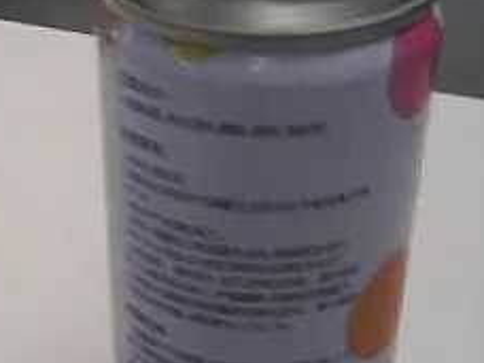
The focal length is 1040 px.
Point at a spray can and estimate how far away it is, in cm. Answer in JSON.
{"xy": [270, 32], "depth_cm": 15.8}
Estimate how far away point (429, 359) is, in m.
0.291
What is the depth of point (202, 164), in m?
0.169
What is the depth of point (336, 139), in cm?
16.5
